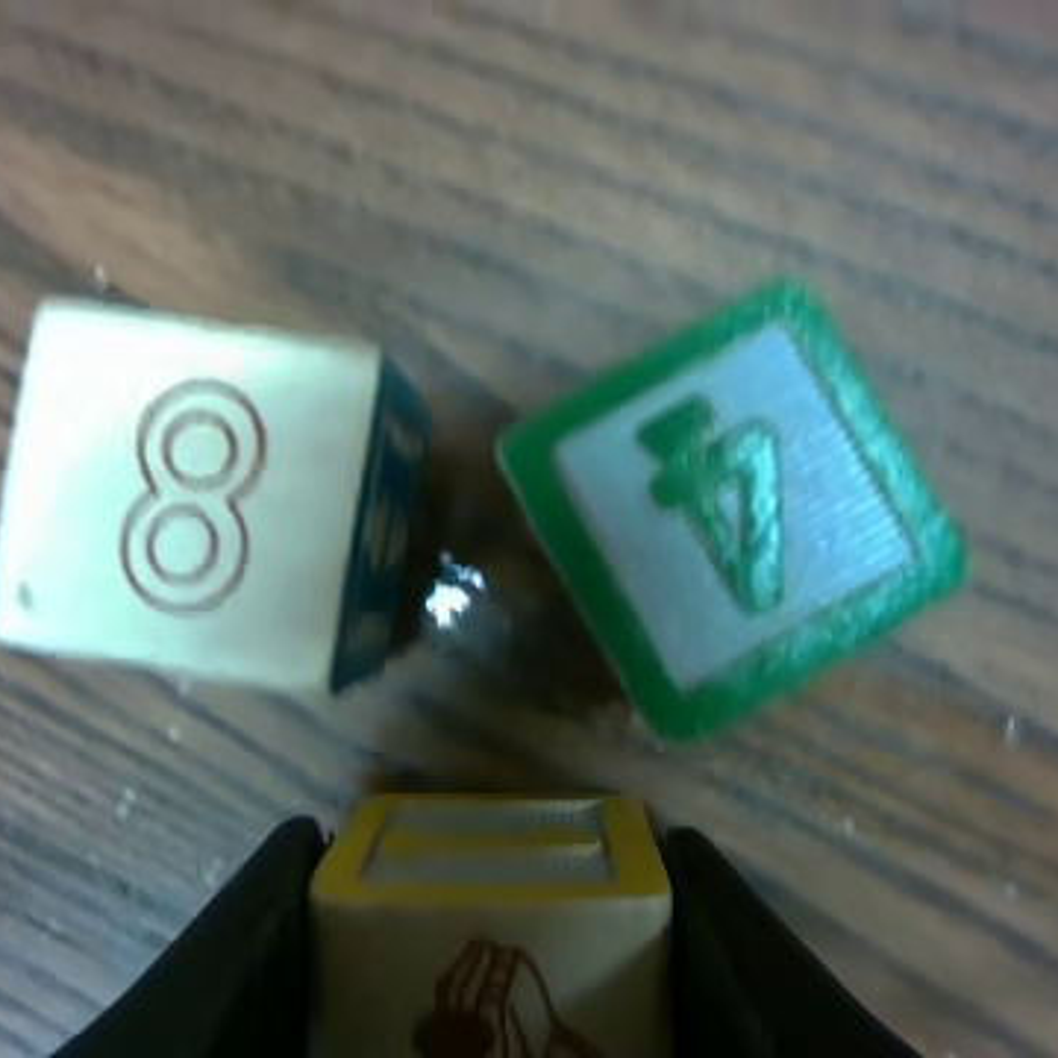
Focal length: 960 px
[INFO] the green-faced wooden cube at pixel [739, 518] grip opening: 2.9 centimetres.
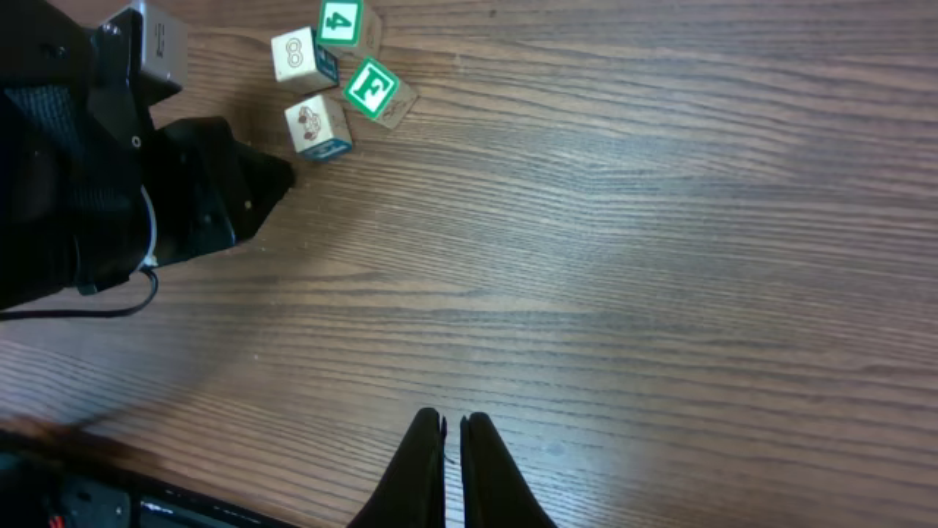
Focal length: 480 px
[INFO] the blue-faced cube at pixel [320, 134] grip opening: 3.7 centimetres.
